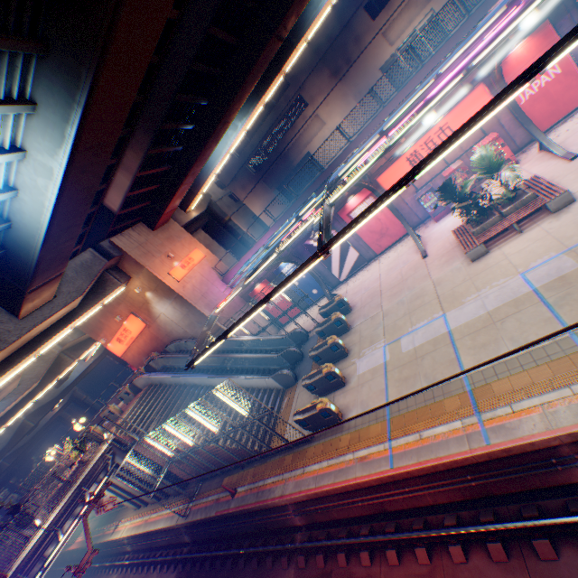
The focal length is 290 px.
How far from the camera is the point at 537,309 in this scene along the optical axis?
9078 mm

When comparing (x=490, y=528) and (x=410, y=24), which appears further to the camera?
(x=410, y=24)

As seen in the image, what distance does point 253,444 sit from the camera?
15.6 meters

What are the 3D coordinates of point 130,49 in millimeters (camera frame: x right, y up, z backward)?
(-4413, 6676, -8047)

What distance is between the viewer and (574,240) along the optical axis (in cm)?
973

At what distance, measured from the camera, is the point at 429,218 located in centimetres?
1900

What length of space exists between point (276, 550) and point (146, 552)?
1518 cm

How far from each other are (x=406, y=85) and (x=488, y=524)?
18.9m

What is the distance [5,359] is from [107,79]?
48.9 ft

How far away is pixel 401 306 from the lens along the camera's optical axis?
584 inches

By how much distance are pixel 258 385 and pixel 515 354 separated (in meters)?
14.0

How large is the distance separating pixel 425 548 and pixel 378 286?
12635 millimetres

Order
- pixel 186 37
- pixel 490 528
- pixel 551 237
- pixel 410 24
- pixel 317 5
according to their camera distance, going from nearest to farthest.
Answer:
pixel 490 528, pixel 551 237, pixel 186 37, pixel 317 5, pixel 410 24

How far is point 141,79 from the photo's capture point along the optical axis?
9.32 meters

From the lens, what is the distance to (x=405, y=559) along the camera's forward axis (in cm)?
836

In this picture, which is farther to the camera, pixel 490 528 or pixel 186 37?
pixel 186 37

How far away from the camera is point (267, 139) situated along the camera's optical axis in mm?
38938

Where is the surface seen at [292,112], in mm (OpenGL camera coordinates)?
(400, 22337, -36562)

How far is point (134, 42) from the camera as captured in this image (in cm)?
800

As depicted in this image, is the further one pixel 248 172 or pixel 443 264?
pixel 248 172

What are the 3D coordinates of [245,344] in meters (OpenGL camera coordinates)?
(-3.44, -4.36, -22.70)

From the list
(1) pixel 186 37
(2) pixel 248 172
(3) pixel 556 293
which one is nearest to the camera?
(3) pixel 556 293

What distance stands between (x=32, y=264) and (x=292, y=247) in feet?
48.4
